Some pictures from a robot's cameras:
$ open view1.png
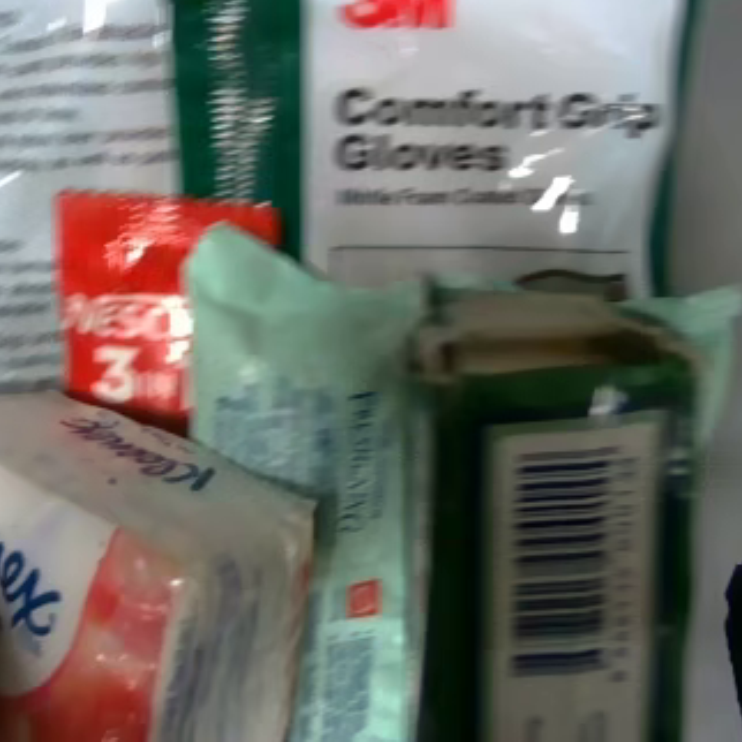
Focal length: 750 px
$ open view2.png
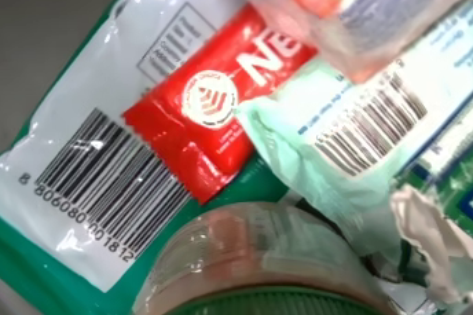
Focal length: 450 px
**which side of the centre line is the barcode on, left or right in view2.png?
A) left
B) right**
A)

